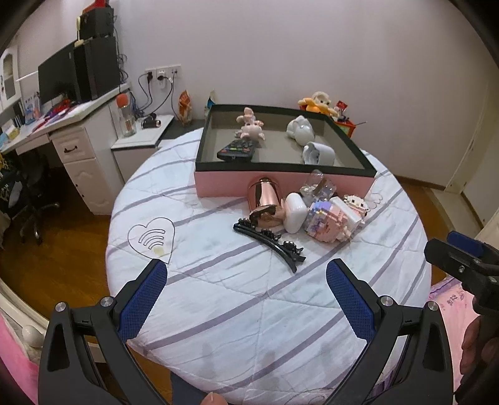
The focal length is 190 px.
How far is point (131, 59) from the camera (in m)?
0.801
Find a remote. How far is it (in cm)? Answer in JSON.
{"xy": [237, 149], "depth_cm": 24.8}
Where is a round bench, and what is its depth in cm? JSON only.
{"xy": [218, 299], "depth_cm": 17.4}
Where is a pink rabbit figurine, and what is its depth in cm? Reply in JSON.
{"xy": [249, 127], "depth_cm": 35.0}
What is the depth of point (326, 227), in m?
0.215
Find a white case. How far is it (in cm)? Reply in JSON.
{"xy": [295, 212], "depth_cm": 22.3}
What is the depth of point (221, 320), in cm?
15.9
